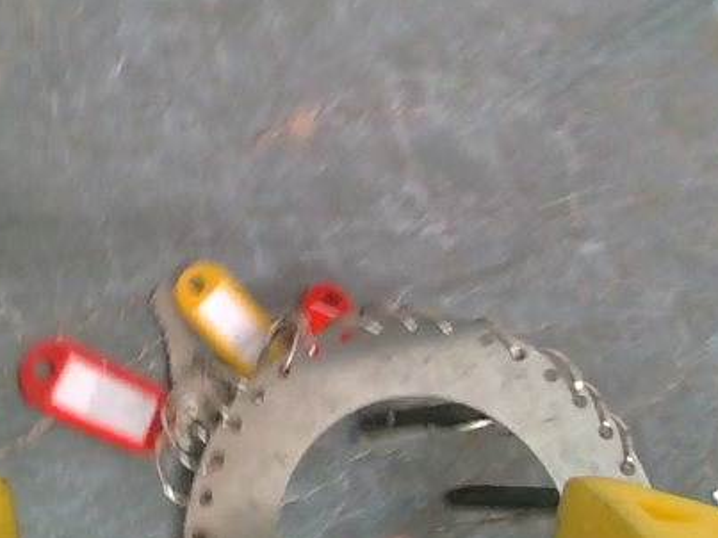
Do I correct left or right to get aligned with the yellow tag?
left
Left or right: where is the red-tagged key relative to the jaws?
left
